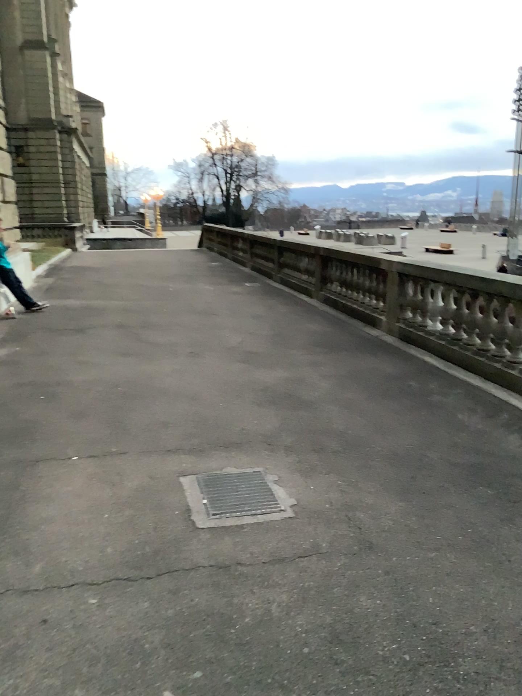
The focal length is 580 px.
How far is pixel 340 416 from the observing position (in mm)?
4820

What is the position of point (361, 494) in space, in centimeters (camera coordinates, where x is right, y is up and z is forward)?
(62, -94, 354)

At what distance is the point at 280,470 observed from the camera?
3.84 meters

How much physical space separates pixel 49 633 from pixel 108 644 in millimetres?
257

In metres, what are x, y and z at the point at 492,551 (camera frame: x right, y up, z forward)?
(1.20, -1.09, 2.98)

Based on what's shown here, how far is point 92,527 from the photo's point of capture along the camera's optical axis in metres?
3.10

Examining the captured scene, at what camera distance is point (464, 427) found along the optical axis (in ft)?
15.3

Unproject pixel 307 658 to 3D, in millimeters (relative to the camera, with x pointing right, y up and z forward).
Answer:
(185, -1239, 2258)

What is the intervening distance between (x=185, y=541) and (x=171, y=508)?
34 cm

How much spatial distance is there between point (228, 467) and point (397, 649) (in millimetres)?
1760

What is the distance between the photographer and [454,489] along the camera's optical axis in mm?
3643

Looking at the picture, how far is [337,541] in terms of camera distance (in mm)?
3033

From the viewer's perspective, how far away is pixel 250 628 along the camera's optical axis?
7.85ft

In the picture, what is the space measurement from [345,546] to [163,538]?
946 millimetres

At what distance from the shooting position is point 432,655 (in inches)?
90.2

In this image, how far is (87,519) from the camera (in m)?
3.17
